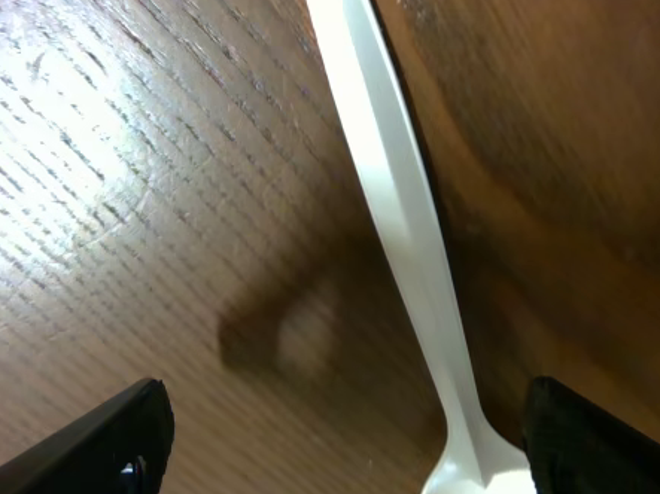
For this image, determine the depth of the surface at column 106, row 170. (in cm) 9.5cm.
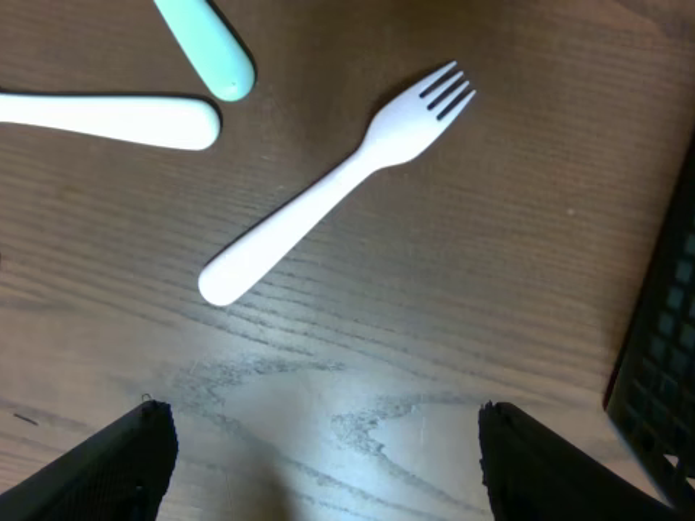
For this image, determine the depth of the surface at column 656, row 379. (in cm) 21.5cm.
